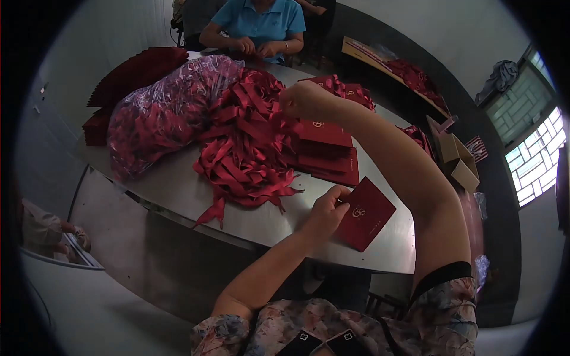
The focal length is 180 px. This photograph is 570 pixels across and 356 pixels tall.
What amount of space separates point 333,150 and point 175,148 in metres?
0.405

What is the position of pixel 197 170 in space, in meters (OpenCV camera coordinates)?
(-0.210, -0.040, 0.367)

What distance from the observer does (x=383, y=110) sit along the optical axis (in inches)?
26.95

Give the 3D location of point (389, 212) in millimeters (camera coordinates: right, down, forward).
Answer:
(241, 58, 404)

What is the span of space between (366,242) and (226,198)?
13.77 inches

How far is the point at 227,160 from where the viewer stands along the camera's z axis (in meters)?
0.377

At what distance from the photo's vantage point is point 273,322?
0.256m

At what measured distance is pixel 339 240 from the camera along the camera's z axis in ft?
1.367

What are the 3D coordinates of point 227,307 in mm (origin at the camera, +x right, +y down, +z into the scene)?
(-128, 235, 289)

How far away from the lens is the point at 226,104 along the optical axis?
0.398 metres

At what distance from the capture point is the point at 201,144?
0.412 m

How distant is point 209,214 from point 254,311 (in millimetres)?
230

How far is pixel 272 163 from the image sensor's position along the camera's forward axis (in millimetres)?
426

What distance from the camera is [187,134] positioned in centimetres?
38.6

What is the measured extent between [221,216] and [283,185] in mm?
160

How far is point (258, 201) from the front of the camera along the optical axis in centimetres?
40.3
